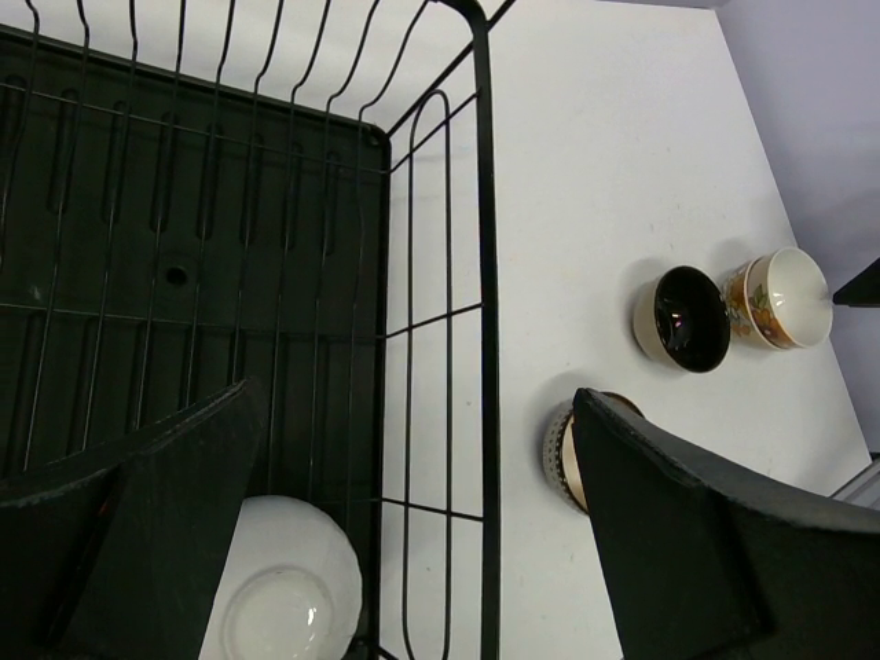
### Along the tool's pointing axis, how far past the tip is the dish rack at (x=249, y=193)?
It's 25.6cm.

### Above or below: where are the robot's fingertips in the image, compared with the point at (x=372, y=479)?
In the image, the robot's fingertips are above the point at (x=372, y=479).

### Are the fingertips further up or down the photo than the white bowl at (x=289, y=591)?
In the photo, the fingertips appear further up.

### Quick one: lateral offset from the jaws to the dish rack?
Approximately 14.0cm left.

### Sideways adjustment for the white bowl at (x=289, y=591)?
My estimate is 7.1cm left.

